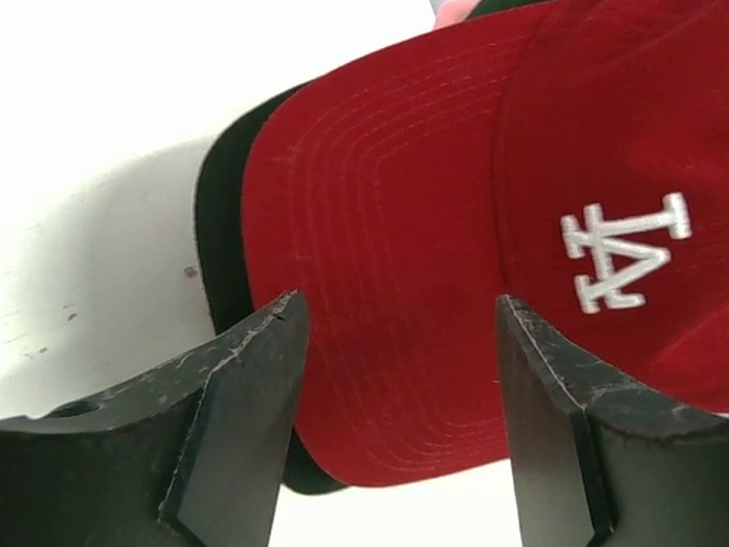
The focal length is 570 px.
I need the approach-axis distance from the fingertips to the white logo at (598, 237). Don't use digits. three centimetres
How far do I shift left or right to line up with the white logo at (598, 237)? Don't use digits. right by six centimetres
